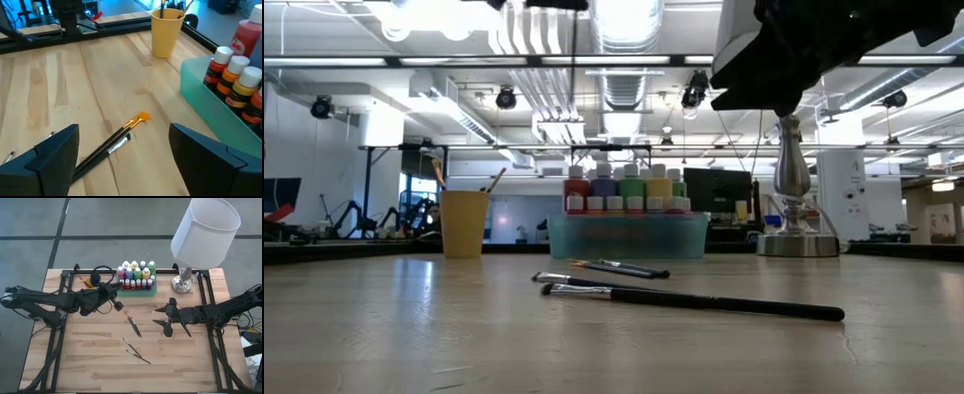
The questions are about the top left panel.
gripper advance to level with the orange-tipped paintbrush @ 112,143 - 17.1cm
